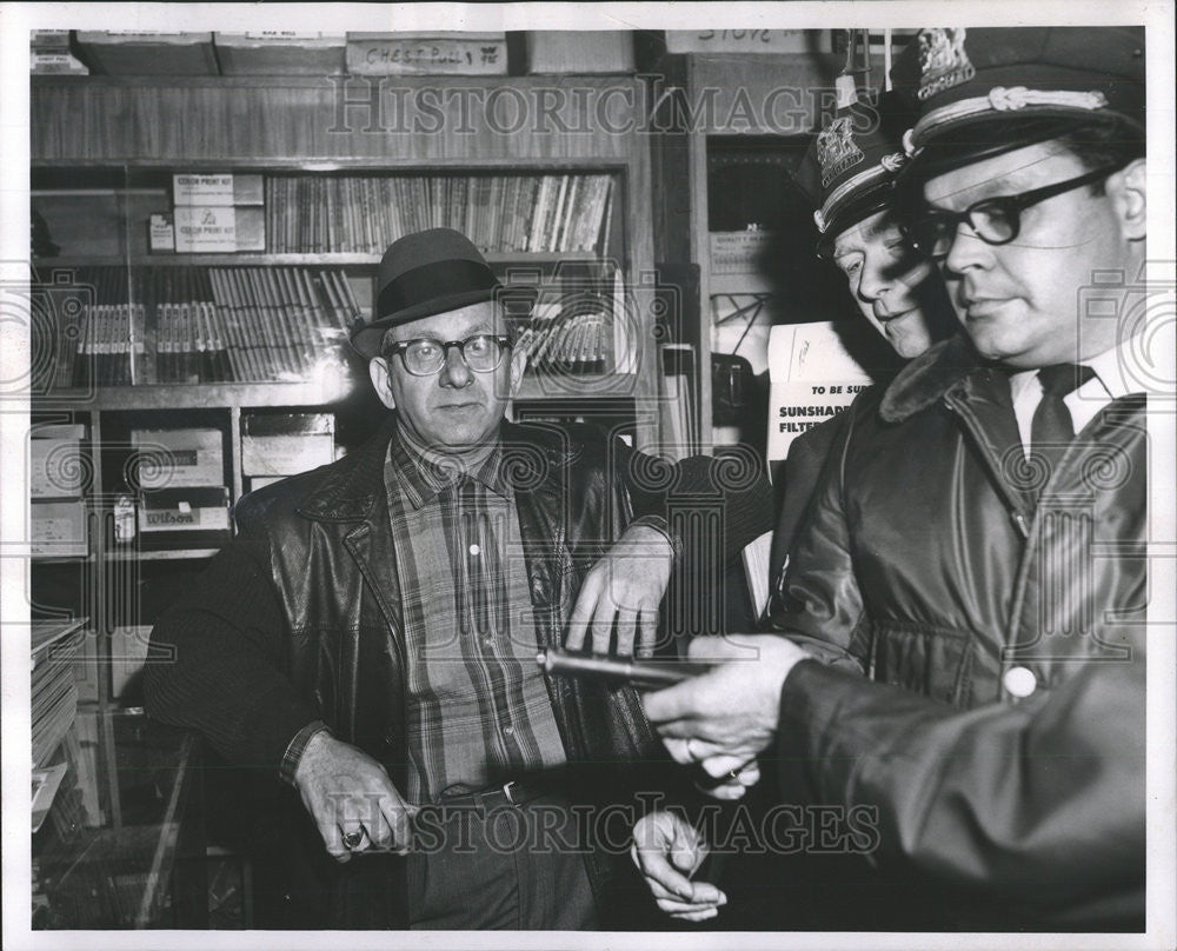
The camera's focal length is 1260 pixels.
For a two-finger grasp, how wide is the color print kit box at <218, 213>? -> 0.14 m.
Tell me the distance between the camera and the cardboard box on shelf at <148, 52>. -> 1.85 m.
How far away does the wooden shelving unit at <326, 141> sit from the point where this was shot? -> 1.88 m.
